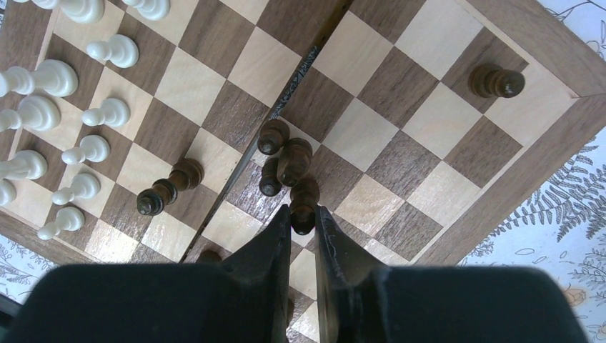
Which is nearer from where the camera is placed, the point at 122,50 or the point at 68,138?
the point at 122,50

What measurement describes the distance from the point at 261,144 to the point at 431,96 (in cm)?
9.1

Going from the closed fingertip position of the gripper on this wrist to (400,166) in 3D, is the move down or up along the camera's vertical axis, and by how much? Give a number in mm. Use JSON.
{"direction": "up", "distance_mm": 23}

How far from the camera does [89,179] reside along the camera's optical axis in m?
0.184

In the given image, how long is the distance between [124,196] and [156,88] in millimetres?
72

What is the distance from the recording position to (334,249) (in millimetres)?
90

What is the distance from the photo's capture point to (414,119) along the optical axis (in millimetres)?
163

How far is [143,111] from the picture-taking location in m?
0.171

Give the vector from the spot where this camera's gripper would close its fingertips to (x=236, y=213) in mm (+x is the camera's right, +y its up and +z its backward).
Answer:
(-41, -5, -39)

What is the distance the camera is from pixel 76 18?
0.150 m

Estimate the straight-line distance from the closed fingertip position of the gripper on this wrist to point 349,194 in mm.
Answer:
41

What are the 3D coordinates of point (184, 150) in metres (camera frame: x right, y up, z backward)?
(-0.070, 0.014, -0.177)

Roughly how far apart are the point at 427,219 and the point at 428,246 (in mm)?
20

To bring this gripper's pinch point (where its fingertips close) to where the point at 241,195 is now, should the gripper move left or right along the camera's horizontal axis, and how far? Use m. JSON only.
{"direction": "left", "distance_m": 0.038}

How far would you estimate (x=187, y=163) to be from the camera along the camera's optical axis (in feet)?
0.572

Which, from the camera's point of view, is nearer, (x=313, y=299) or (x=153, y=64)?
(x=153, y=64)

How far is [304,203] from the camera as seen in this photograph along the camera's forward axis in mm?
153

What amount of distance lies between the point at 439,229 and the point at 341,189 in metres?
0.065

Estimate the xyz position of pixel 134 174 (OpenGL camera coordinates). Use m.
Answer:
(-0.103, 0.001, -0.185)

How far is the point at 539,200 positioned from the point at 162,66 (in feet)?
0.800

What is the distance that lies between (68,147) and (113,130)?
1.30 inches

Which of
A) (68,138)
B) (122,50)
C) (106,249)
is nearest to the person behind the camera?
(122,50)

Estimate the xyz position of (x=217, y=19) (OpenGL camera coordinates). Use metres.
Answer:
(-0.044, 0.077, -0.152)

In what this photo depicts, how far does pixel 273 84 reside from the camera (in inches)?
6.34

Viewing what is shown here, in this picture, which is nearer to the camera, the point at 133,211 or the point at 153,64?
the point at 153,64

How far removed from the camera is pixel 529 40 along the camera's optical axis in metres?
0.147

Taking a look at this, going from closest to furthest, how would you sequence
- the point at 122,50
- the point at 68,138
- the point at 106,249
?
the point at 122,50 < the point at 68,138 < the point at 106,249
